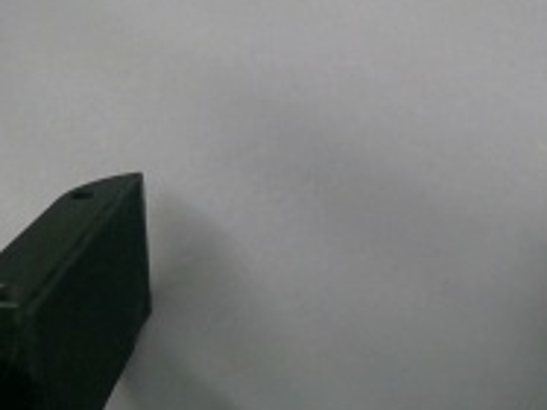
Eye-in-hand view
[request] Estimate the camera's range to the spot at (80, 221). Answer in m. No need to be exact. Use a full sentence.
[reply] In this image, the depth of the spot at (80, 221) is roughly 0.07 m.
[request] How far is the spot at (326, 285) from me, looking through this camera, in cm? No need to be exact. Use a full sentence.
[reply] The spot at (326, 285) is at a depth of 10 cm.
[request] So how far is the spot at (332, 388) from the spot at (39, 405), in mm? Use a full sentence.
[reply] The real-world distance between the spot at (332, 388) and the spot at (39, 405) is approximately 48 mm.
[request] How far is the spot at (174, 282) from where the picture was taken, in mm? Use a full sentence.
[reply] From the lens, the spot at (174, 282) is about 106 mm away.
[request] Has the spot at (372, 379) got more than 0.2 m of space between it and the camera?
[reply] no
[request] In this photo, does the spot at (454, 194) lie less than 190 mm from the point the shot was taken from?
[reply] yes
